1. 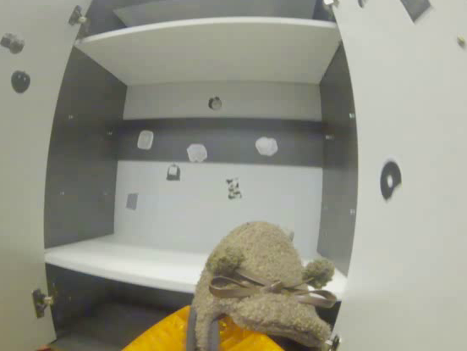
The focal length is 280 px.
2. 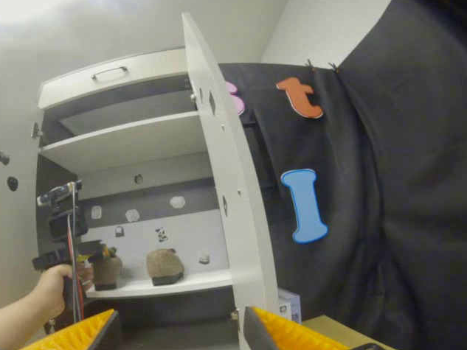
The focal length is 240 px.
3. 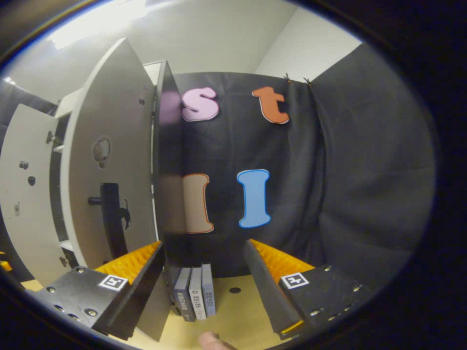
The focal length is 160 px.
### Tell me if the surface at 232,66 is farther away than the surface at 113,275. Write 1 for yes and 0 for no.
1

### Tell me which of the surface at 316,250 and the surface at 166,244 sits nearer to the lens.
surface at 166,244

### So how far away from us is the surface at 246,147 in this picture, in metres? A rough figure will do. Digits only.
0.73

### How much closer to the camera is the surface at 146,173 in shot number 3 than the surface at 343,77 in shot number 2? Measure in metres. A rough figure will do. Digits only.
0.80

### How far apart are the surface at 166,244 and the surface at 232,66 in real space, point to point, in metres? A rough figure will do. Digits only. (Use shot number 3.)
2.17

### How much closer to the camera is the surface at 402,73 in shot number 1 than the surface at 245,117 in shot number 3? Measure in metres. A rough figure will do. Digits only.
0.54

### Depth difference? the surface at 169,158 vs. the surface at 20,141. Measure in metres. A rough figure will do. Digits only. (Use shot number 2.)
0.41

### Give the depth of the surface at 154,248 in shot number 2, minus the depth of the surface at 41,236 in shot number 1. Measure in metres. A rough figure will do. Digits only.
0.35

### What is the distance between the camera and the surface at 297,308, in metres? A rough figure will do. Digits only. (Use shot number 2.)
0.48

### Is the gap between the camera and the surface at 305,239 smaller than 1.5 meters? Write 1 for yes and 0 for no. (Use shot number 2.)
1

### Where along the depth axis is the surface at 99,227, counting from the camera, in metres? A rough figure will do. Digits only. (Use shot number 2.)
0.70

